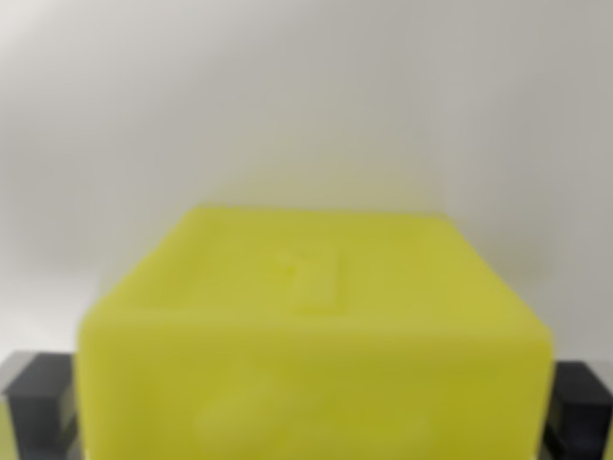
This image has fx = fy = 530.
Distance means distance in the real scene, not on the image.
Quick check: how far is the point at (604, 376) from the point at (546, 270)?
Close to 23 mm.
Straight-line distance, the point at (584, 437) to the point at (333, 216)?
About 57 mm, straight-line.
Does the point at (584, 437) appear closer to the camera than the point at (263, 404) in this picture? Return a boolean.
False
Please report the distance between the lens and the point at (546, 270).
The camera is 109 mm from the point at (546, 270).
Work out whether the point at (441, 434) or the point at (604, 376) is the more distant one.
The point at (604, 376) is further.
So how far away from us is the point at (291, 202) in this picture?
106 mm.
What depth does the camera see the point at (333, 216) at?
That's 104 mm.
